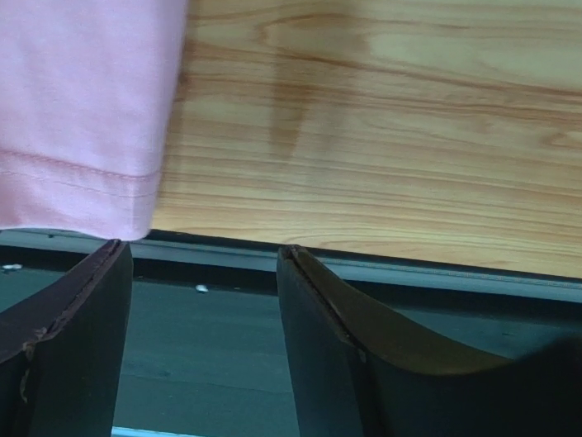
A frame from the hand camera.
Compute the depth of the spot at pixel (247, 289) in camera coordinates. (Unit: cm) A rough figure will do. 20 centimeters.
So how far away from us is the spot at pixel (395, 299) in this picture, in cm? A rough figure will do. The camera is 20 centimeters from the spot at pixel (395, 299).
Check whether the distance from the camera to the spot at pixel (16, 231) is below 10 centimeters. no
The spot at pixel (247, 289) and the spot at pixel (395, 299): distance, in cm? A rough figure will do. The distance is about 5 centimeters.
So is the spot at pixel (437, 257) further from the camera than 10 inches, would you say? no
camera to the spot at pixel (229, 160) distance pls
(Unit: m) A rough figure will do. It's 0.16 meters away.
